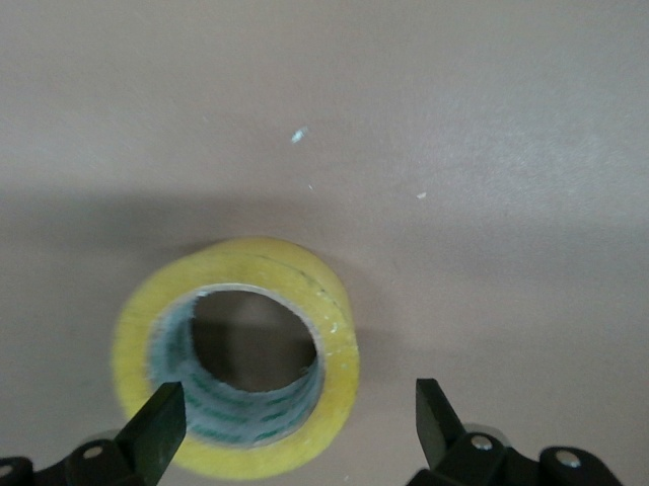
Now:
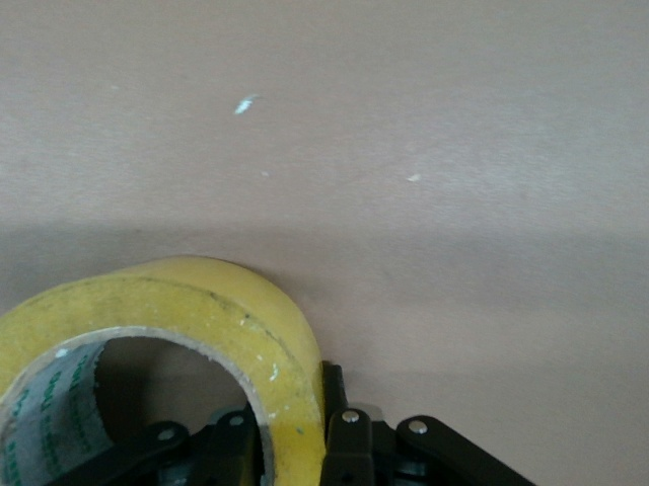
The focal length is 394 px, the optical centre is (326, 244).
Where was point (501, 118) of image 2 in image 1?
[492, 152]
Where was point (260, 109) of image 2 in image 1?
[308, 139]
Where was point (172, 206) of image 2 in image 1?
[242, 207]
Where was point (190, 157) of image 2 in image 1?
[256, 172]
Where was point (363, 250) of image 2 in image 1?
[380, 247]
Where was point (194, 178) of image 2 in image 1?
[258, 187]
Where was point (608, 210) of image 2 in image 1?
[573, 227]
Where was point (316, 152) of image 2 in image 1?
[349, 172]
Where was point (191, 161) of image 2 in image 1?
[257, 175]
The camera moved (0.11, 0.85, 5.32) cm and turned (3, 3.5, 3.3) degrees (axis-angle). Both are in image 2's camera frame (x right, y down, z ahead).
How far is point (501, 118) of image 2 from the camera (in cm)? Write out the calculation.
Same point in image 1: (492, 152)
Lens distortion: small
Corrected for the turn = (492, 152) rotated by (-3, -3.5, -3.3) degrees = (458, 167)
Parallax in y = 167 - 118 = 49 px
Pixels from centre = 167 - 244 = -77 px
Depth = (focal length * move down - pixels from centre * move ahead) / parallax = (394 * 0.85 - (-77) * 5.32) / 49 = (334.9 - (-409.64)) / 49 = 744.54 / 49 = 15.2 cm
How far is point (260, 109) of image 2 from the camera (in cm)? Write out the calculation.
Same point in image 1: (308, 139)
Lens distortion: small
Corrected for the turn = (308, 139) rotated by (-3, -3.5, -3.3) degrees = (279, 162)
Parallax in y = 162 - 109 = 53 px
Pixels from centre = 162 - 244 = -82 px
Depth = (focal length * move down - pixels from centre * move ahead) / parallax = (394 * 0.85 - (-82) * 5.32) / 53 = (334.9 - (-436.24)) / 53 = 771.14 / 53 = 14.5 cm
